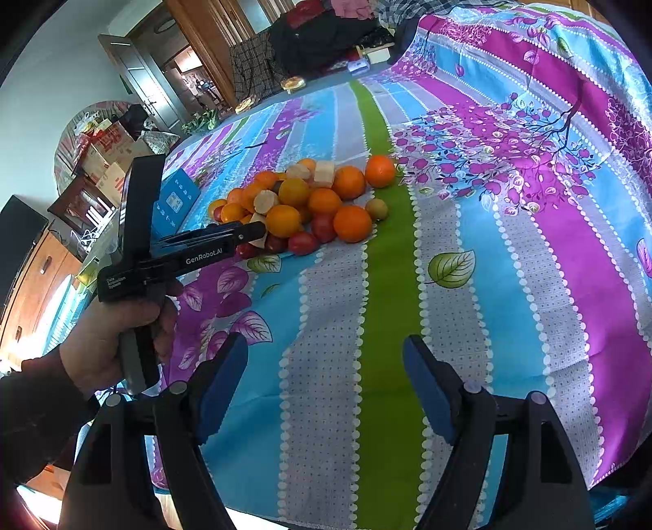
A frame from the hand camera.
By what amount is the blue box at pixel 179,202 deeper than the spot at 375,281? [centimetres]
about 23.3 centimetres
Distance of the spot at 265,126 from the lens? [centimetres]
about 65.3 centimetres
How far from the camera would you say the spot at 292,197 is? [centimetres]
about 26.9 centimetres
Could you estimate how far the spot at 305,334 is from the camera? [centimetres]
about 20.3 centimetres
Can you tell how far the spot at 241,65 is from the camera? [centimetres]
about 135.6 centimetres
does the spot at 344,303 exceed 47 centimetres in distance from the camera
no
camera to the spot at 208,456 distance pls
[centimetres]
about 16.4 centimetres
